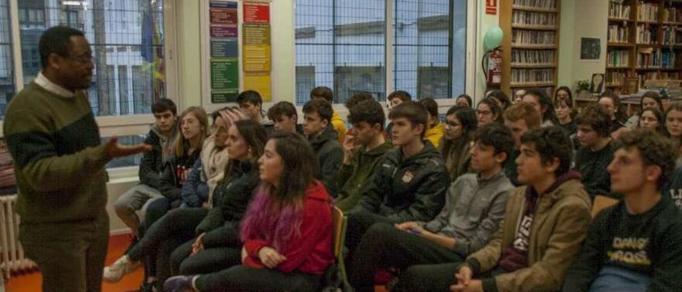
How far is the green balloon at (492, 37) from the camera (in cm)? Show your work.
Endpoints: (492, 26), (492, 50)
Physical size: about 25.9 cm
Apparent size = 50 - 26 = 24 px
Focal length: about 630 px
Distance from the camera = focal length * physical size / apparent size = 630 * 25.9 / 24 = 679.9 cm
